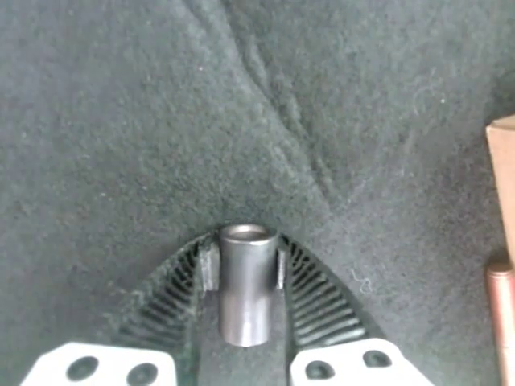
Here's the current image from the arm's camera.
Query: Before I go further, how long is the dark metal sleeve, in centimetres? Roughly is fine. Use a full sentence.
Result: The longest visible dimension of the dark metal sleeve is 4 centimeters.
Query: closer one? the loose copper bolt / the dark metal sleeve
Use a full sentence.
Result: In the comparison between the loose copper bolt and the dark metal sleeve, the closer to the camera is the dark metal sleeve.
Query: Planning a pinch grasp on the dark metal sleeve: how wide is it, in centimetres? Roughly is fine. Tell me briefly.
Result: The dark metal sleeve is roughly 2 centimeters across.
